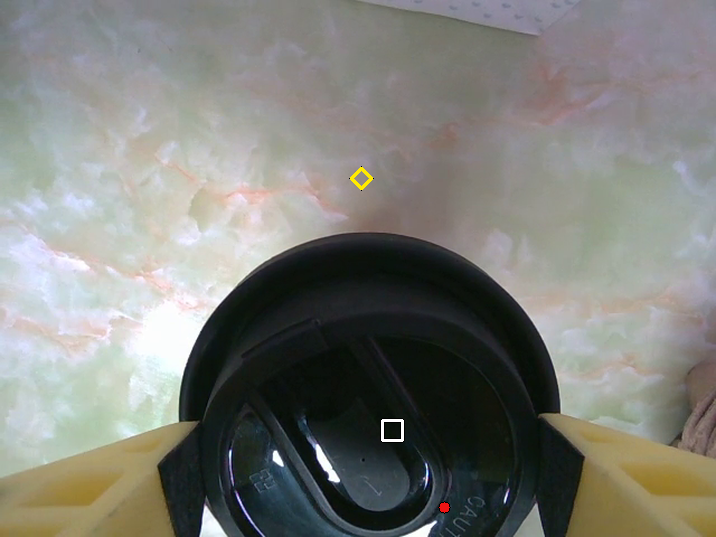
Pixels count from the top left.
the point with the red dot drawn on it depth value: 91 mm
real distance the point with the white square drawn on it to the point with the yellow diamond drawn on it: 139 mm
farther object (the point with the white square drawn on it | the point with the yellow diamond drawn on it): The point with the yellow diamond drawn on it
